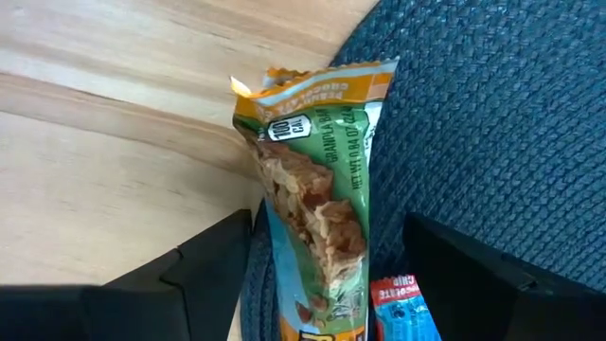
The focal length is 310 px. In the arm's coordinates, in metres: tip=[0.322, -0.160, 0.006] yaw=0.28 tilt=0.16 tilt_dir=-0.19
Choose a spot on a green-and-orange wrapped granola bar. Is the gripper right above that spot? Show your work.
Green-and-orange wrapped granola bar: pixel (318, 180)
Spot straight below the gripper: (333, 226)
Gap right in the image ≈ -0.010 m
Gap up in the image ≈ 0.028 m
Image right, in the arm's axes = (cos(yaw), sin(yaw)) = (cos(0.28), sin(0.28)) = (0.961, 0.276)
Image up, in the arm's axes = (-sin(yaw), cos(yaw)) = (-0.276, 0.961)
Move = gap right × image right + gap up × image up = -0.010 × (0.961, 0.276) + 0.028 × (-0.276, 0.961) = (-0.017, 0.024) m
New position = tip + move = (0.322, -0.160) + (-0.017, 0.024) = (0.305, -0.136) m
Distance to move = √((-0.017)² + 0.024²) = 0.029 m
Lined up (within 0.02 m)? 0.029 ≥ 0.02, so no
